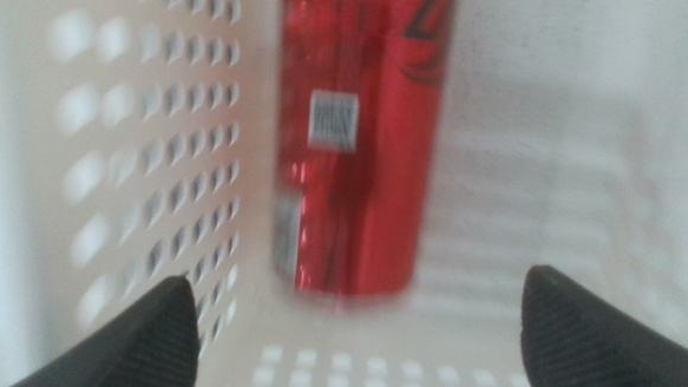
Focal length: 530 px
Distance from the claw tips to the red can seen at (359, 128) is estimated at 8.1 cm.
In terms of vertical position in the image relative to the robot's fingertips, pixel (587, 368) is further down.
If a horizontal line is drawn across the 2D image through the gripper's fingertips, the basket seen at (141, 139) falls above it.
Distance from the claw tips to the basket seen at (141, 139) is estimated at 8.2 cm.
